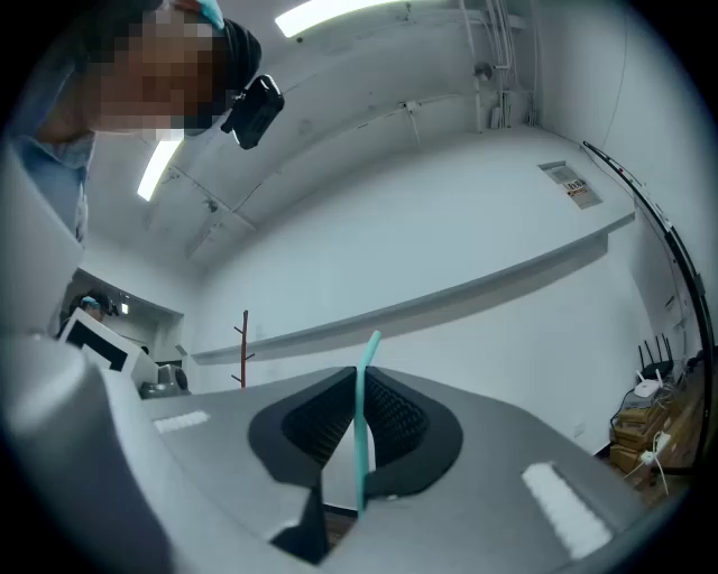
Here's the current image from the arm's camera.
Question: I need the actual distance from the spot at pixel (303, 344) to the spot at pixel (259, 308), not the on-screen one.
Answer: 57.7 cm

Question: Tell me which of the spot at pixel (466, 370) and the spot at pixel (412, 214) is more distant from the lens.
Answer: the spot at pixel (412, 214)

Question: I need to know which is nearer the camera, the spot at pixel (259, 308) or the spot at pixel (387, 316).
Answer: the spot at pixel (387, 316)

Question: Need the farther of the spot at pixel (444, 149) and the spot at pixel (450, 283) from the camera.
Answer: the spot at pixel (444, 149)

